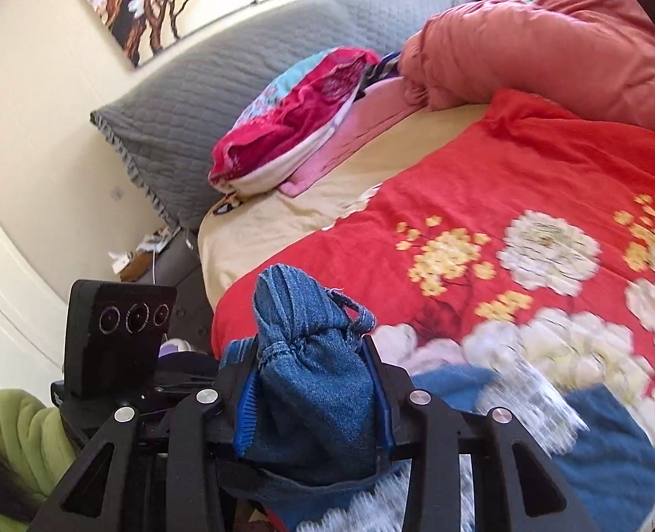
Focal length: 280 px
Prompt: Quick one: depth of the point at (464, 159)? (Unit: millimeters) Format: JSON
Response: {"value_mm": 381}

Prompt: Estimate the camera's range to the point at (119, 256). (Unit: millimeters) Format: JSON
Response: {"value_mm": 967}

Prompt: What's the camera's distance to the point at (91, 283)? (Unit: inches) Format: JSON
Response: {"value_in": 4.6}

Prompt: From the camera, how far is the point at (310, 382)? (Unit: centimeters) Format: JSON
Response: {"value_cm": 8.9}

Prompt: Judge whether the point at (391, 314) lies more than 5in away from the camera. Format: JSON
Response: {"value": true}

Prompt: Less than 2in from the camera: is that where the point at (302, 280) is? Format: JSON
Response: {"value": false}

